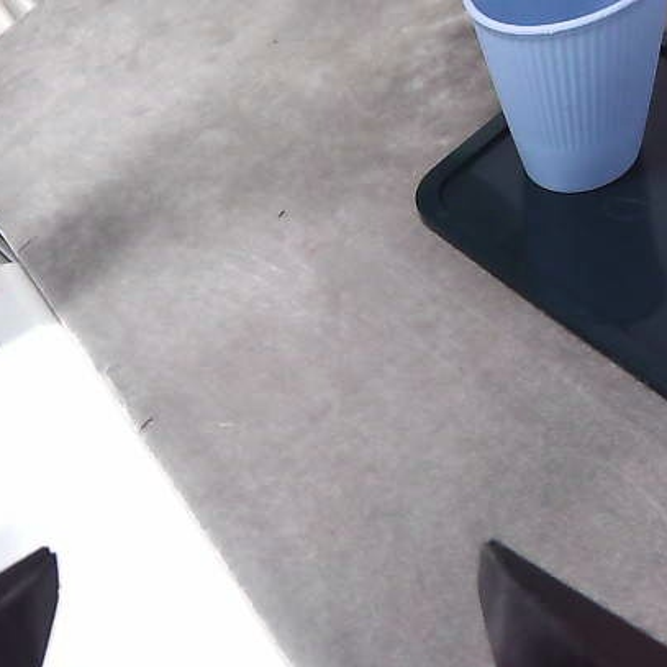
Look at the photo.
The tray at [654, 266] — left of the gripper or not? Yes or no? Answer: No
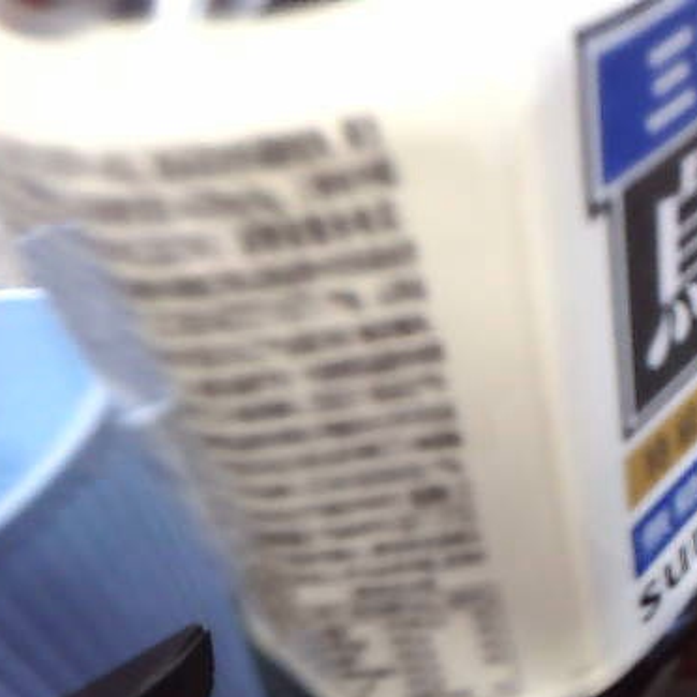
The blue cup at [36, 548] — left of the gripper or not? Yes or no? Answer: Yes
